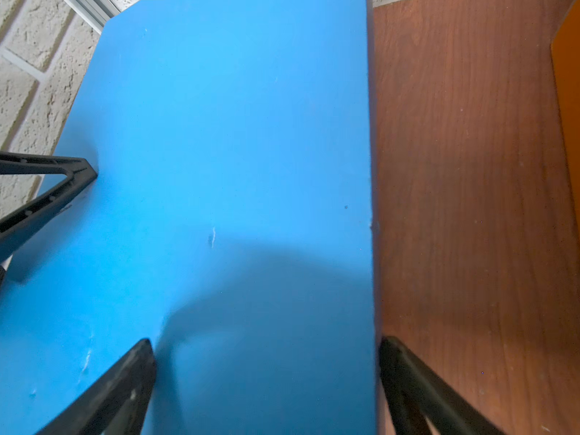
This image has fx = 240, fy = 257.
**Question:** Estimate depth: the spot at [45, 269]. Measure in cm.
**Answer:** approx. 13.5 cm

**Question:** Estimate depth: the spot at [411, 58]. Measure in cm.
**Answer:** approx. 23.0 cm

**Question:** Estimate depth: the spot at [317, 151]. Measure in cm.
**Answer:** approx. 9.2 cm

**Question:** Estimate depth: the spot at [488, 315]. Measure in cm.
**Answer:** approx. 15.4 cm

